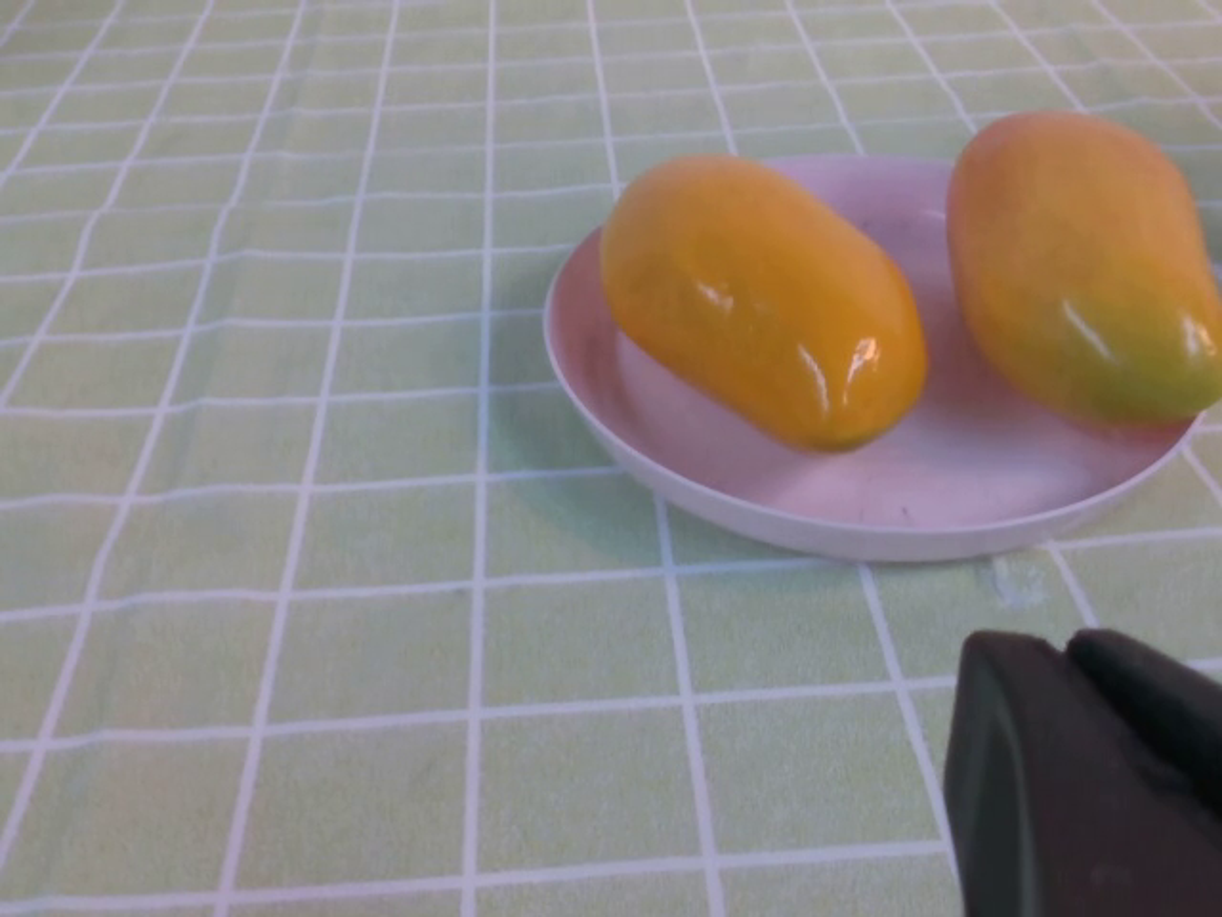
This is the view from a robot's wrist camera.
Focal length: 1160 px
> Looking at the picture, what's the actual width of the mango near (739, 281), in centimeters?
6.0 centimeters.
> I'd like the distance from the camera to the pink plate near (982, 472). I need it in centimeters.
31.4 centimeters.
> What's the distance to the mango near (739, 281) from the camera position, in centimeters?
30.2 centimeters.
